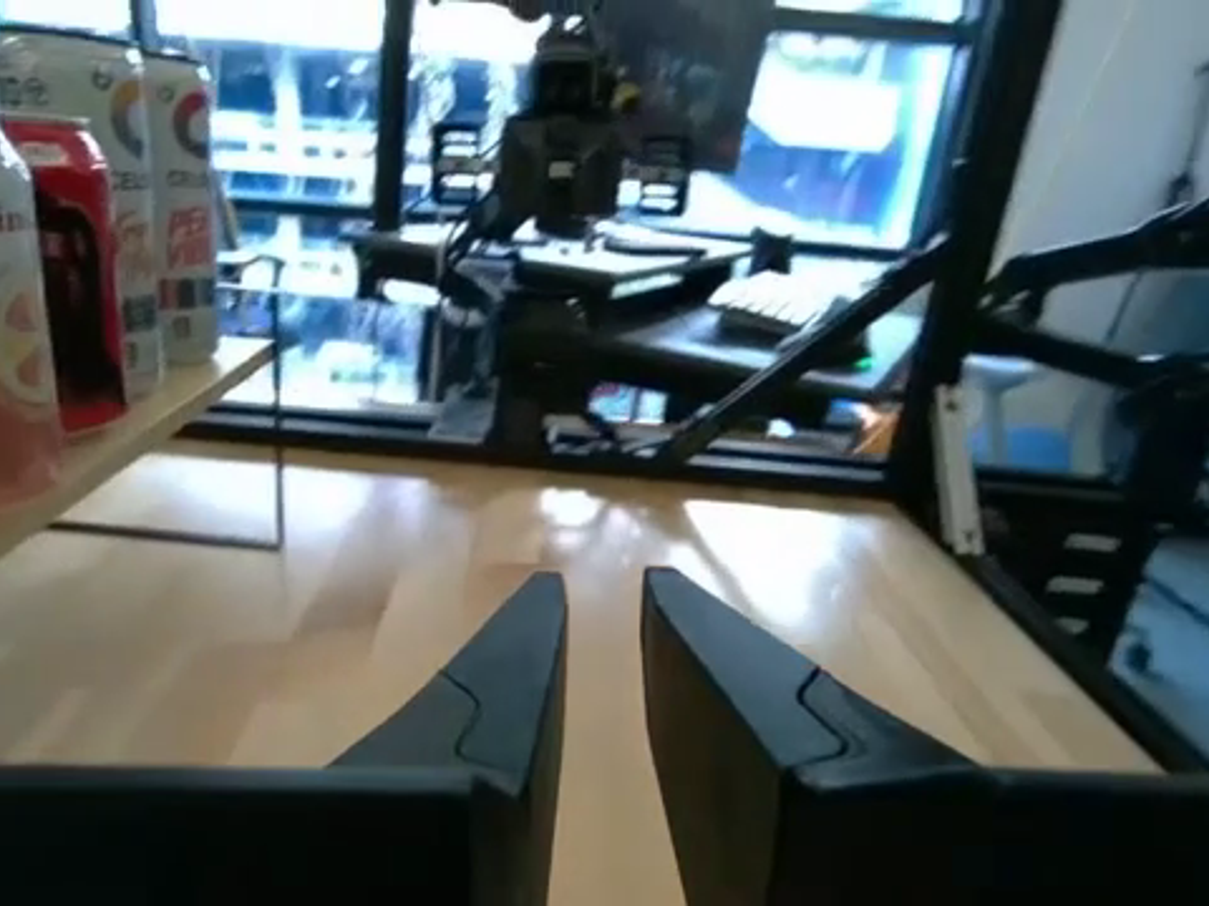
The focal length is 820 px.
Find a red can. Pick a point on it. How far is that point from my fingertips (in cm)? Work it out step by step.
Where the fingertips would meet: pixel (591, 604), depth ~ 11.0 cm
Red can: pixel (59, 149), depth ~ 28.9 cm
Ahead = object depth - fingertip depth = 28.9 - 11.0 = 17.9 cm
Right of the fingertips ~ -17.4 cm
Down from the fingertips ~ -13.1 cm
Distance = sqrt(ahead**2 + right**2 + down**2) = sqrt(17.9**2 + (-17.4)**2 + (-13.1)**2) = 28.2 cm
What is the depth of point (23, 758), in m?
0.36
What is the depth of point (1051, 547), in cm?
75.2
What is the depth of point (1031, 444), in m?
1.93
